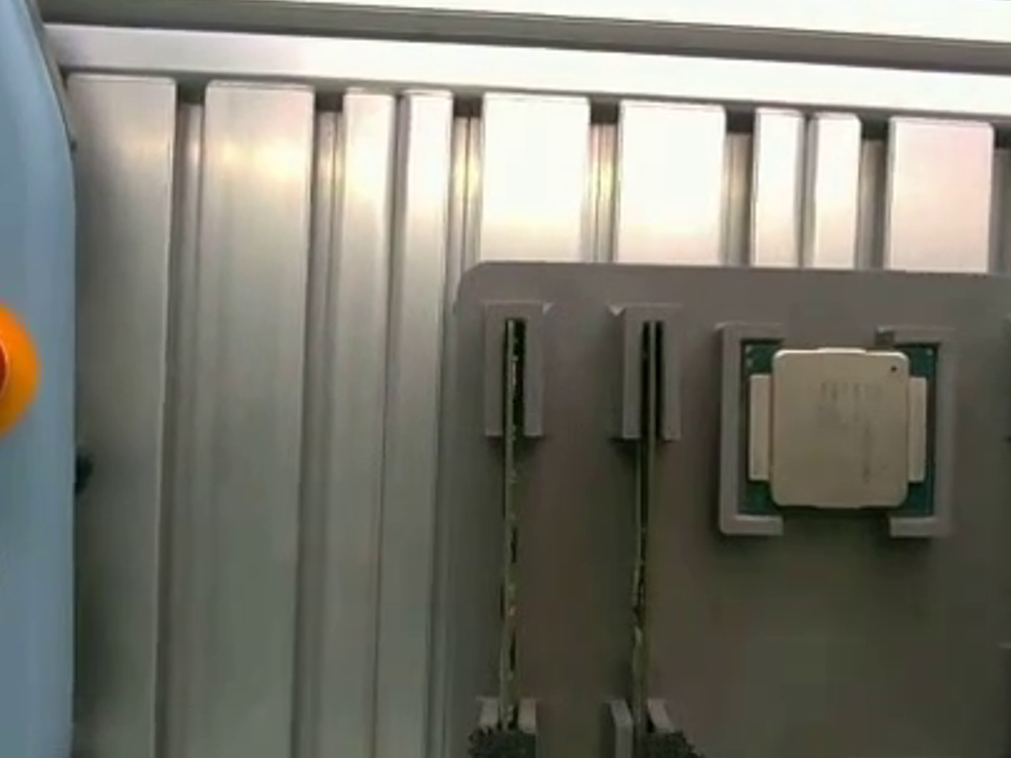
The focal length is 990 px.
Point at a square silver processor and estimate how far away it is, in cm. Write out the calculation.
Pixel: (837, 436)
Edge pixels: (840, 351), (840, 509)
Apparent size = 509 − 351 = 158 px
Actual size ≈ 4.3 cm
Distance from the camera = focal length × actual size / apparent size = 990 × 4.3 / 158 = 26.9 cm
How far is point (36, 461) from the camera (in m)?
0.246
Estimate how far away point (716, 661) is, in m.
0.282
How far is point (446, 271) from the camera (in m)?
0.288
